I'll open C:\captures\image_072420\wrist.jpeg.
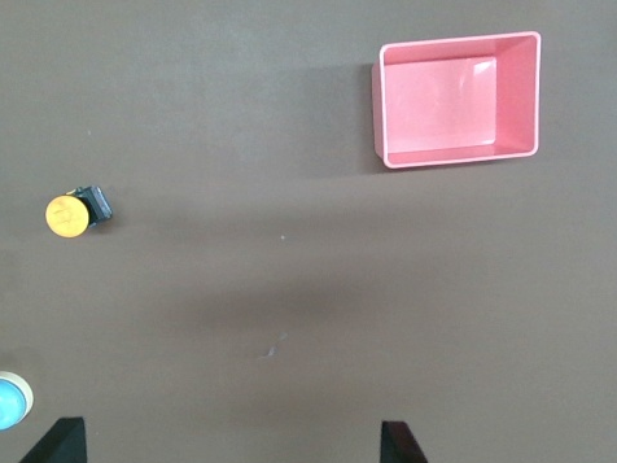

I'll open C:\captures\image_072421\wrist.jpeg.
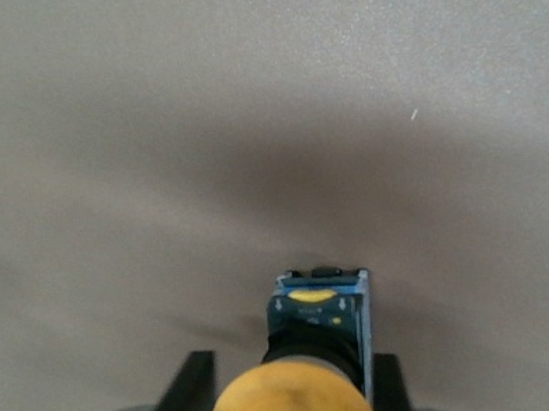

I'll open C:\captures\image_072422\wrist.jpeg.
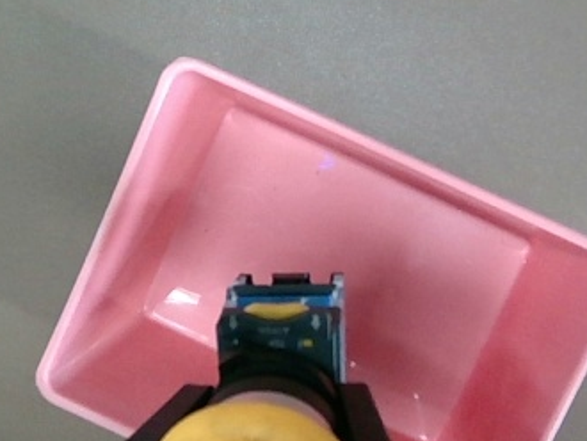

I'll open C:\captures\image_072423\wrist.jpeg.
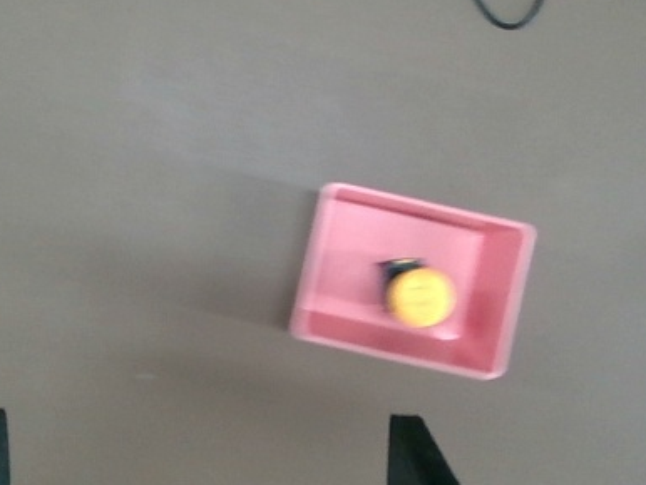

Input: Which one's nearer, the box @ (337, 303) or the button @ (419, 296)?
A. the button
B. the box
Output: A. the button
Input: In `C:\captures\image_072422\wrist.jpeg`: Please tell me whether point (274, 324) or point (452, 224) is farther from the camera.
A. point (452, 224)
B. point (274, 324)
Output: A. point (452, 224)
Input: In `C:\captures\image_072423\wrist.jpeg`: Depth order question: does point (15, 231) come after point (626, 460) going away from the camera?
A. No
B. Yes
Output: A. No
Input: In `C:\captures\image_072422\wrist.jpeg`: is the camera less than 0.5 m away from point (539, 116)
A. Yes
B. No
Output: A. Yes
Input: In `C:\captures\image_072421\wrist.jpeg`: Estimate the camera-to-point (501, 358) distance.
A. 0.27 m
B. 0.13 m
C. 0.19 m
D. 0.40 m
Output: C. 0.19 m
